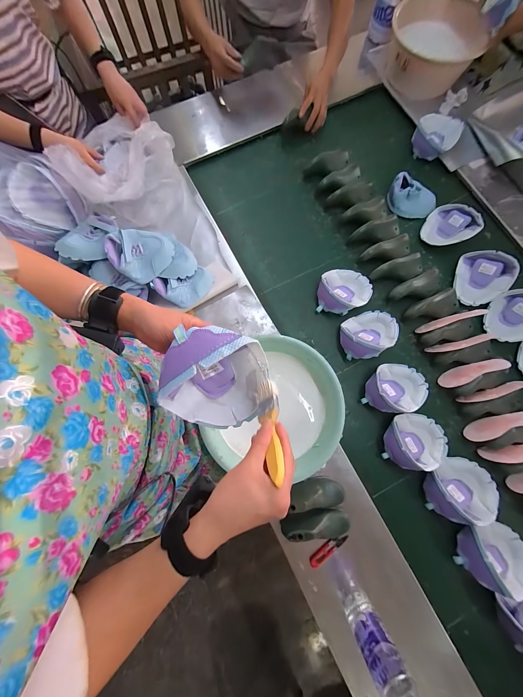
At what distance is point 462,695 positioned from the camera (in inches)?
19.84

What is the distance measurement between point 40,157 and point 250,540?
4.962 ft

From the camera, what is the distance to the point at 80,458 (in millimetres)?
202

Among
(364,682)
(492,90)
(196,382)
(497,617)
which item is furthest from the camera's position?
(492,90)

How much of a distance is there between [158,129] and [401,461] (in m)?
1.091

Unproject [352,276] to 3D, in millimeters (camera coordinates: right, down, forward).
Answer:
(269, -213, 738)

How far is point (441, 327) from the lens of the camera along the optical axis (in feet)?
2.173

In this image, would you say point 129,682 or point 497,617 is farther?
point 129,682

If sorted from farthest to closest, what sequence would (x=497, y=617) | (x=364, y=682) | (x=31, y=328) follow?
(x=497, y=617), (x=364, y=682), (x=31, y=328)

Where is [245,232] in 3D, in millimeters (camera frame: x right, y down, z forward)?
(-50, -368, 793)

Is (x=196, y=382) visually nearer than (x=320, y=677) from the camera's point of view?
Yes

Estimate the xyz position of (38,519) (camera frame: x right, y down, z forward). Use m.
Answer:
(-0.148, 0.114, 0.166)

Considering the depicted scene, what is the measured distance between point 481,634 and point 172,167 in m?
1.412

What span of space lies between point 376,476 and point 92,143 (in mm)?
1160

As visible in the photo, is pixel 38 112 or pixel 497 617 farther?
pixel 38 112

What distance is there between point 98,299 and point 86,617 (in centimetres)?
33.6

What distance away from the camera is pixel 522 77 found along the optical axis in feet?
2.751

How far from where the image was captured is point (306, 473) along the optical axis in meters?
0.507

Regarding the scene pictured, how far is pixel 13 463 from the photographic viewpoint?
159 millimetres

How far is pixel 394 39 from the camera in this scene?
0.856 m

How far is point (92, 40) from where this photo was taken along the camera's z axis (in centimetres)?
66.1

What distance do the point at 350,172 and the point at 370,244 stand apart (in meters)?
0.248

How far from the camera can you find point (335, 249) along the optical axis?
76.9 cm
